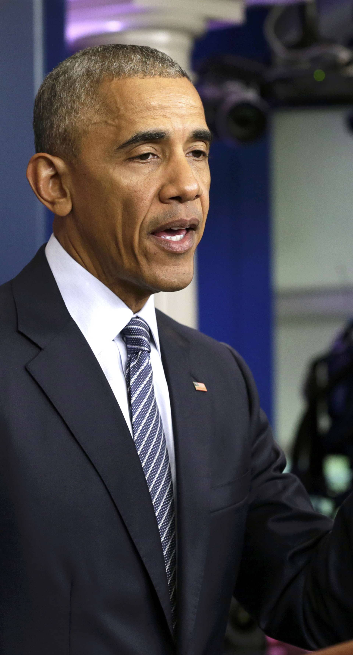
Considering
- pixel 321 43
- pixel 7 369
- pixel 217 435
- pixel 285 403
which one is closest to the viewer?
pixel 7 369

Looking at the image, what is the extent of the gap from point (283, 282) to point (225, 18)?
153 inches

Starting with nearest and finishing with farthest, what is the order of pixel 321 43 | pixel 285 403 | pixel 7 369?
pixel 7 369 < pixel 321 43 < pixel 285 403

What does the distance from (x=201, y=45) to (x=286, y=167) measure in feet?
4.07

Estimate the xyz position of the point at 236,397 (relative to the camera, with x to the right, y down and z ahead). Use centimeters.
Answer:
(10, 12, 135)

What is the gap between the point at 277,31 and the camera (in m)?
4.34

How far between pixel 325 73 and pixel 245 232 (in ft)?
6.46

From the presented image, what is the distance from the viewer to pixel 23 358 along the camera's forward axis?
110 centimetres

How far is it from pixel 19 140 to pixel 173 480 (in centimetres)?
71

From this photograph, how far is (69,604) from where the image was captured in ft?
3.42

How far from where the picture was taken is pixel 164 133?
1137 millimetres

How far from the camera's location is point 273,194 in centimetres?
674

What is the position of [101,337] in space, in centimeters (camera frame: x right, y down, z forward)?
(-11, 1, 118)

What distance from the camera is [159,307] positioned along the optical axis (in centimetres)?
271

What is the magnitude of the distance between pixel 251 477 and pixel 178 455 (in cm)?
21

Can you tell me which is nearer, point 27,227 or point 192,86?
point 192,86

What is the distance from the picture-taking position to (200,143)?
1.20 m

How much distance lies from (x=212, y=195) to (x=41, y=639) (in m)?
5.38

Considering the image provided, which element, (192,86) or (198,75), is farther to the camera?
(198,75)

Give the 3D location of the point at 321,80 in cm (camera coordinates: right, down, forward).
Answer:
(78, -132, 432)

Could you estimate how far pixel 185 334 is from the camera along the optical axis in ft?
4.59

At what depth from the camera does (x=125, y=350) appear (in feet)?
3.97

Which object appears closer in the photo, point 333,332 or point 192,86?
point 192,86
